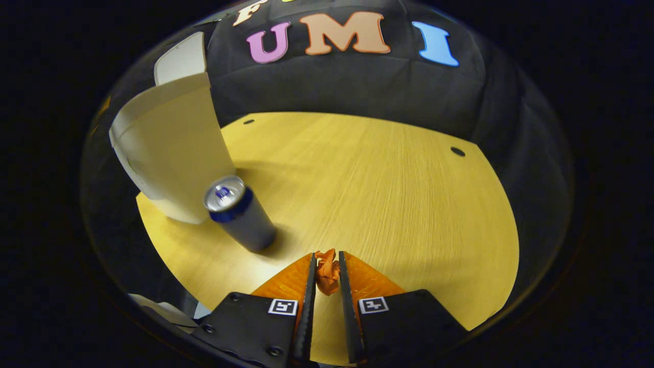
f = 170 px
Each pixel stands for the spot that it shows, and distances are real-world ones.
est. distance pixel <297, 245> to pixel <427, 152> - 424 millimeters
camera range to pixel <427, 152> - 382 millimeters
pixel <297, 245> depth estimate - 224 millimeters
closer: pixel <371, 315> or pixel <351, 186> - pixel <371, 315>
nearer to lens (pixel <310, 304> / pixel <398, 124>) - pixel <310, 304>
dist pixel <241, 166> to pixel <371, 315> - 422 millimeters
